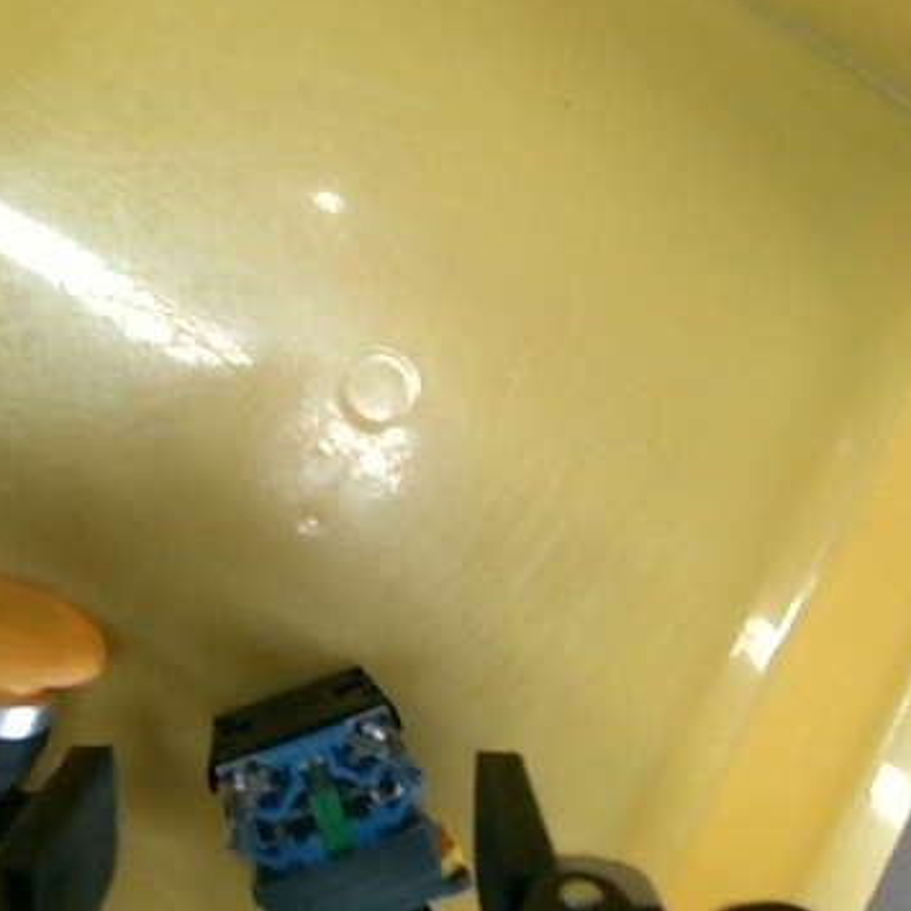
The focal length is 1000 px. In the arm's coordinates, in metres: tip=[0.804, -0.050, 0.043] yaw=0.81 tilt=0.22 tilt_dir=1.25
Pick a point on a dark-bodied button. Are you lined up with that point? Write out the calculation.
Dark-bodied button: pixel (337, 809)
Going straight down, the gripper lands at: (286, 766)
Offset right in the image: about 0.009 m
Offset up in the image: about -0.008 m
Image right, in the arm's axes = (cos(yaw), sin(yaw)) = (cos(0.81), sin(0.81)) = (0.689, 0.724)
Image up, in the arm's axes = (-sin(yaw), cos(yaw)) = (-0.724, 0.689)
Move = offset right * image right + offset up * image up = 0.009 * (0.689, 0.724) + (-0.008) * (-0.724, 0.689) = (0.012, 0.001) m
Target = tip + move = (0.804, -0.050) + (0.012, 0.001) = (0.816, -0.049) m
Distance to move = sqrt(0.012^2 + 0.001^2) = 0.012 m
Lined up (within 0.02 m)? 0.012 < 0.02, so yes
